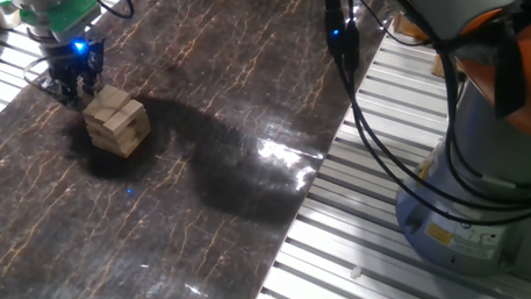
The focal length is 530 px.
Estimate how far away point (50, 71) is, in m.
0.871
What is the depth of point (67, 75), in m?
0.886
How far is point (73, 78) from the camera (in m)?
0.893
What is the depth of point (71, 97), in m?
0.918
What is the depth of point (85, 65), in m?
0.901
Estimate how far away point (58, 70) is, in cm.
86.3
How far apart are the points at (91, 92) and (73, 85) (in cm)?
7.0
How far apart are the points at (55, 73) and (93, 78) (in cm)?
9.2
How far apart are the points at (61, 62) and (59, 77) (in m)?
0.038
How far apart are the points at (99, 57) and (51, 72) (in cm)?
9.5
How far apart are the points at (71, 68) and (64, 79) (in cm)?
2.3
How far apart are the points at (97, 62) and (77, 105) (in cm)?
8.4
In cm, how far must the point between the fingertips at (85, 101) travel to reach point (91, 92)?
2.1
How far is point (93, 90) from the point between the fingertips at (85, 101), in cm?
2.9
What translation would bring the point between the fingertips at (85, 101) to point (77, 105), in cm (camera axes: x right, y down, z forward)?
-0.6, 0.7, -2.8
